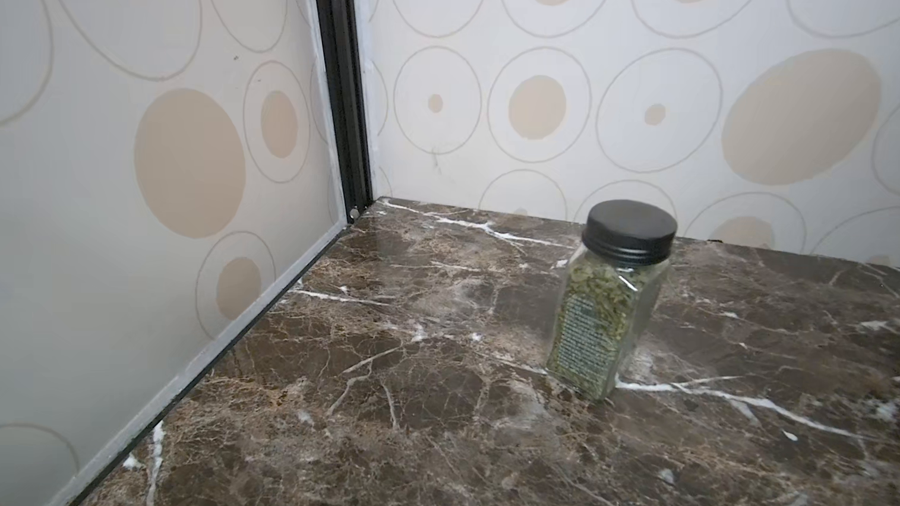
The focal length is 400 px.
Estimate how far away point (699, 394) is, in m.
0.252
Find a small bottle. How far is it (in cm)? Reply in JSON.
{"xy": [617, 268], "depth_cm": 20.2}
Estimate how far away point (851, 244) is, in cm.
38.3
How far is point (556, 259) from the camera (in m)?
0.375
